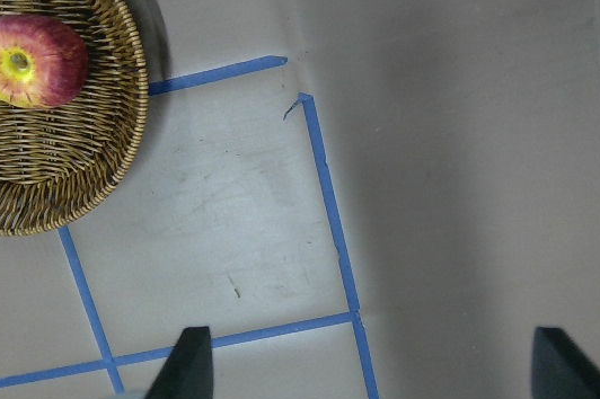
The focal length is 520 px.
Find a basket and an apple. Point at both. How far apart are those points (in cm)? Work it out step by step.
Basket: pixel (33, 169), depth ≈ 43.9 cm
Apple: pixel (33, 60), depth ≈ 36.3 cm
Difference across the image ≈ 8.7 cm
Depth difference = 43.9 - 36.3 = 7.6 cm
Straight-line distance = √(difference across the image² + depth difference²) = √(8.7² + 7.6²) = 11.6 cm
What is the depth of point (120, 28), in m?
0.397
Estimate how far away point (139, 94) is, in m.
0.400
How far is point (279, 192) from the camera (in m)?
0.444
